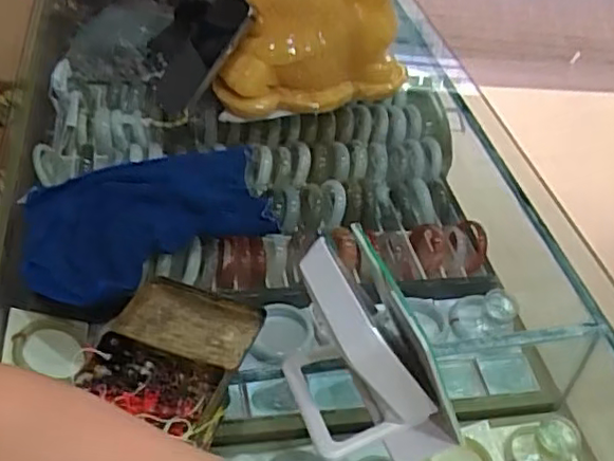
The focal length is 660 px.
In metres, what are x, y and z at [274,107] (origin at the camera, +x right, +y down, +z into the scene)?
(-0.040, -0.150, 0.806)

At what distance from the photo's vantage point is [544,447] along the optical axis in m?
0.602

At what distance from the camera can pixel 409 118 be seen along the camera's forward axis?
0.933 m

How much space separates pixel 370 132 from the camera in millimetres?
944

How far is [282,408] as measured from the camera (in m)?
0.621

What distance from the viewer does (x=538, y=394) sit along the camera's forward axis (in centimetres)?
65.5

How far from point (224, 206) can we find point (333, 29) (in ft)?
0.869

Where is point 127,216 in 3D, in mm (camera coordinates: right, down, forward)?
(-178, -14, 649)

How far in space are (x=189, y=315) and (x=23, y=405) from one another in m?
0.221

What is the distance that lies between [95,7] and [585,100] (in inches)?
79.89

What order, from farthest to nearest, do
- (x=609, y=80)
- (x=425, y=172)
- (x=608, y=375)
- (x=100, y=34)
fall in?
(x=609, y=80), (x=100, y=34), (x=425, y=172), (x=608, y=375)

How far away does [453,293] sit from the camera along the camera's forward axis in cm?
75.1

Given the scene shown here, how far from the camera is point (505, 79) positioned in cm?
268.5

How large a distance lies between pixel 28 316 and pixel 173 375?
0.702ft

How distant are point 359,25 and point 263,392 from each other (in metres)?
0.432

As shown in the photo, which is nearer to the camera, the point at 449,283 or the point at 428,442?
the point at 428,442

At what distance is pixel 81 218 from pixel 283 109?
0.286m

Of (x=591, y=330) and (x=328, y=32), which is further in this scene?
(x=328, y=32)

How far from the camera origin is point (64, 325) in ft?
2.088

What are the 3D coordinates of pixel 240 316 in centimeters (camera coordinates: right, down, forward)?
(-5.6, 7.3, 55.3)

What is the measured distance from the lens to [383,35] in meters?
0.782

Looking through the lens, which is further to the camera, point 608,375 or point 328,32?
point 328,32

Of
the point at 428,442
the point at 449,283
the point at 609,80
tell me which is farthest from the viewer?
the point at 609,80
